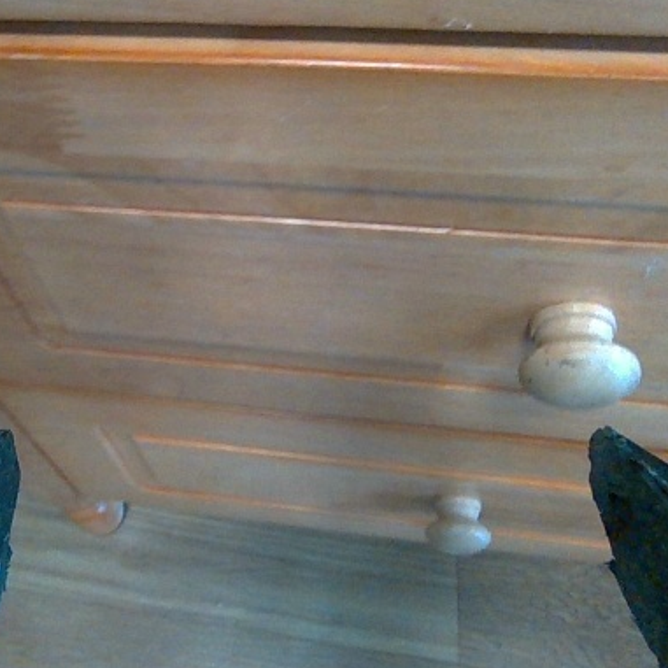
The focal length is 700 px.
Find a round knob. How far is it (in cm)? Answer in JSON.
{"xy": [577, 370], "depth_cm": 14.8}
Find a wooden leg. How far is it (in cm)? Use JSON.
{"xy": [102, 516], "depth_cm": 44.7}
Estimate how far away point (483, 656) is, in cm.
41.3
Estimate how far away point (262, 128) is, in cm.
12.9
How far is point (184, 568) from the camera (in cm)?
46.0
